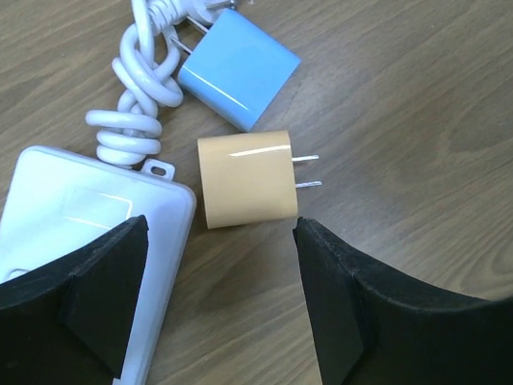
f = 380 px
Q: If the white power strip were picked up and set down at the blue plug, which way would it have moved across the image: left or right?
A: right
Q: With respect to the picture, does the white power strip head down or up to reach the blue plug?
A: up
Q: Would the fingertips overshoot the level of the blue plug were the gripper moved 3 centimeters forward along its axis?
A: Nope
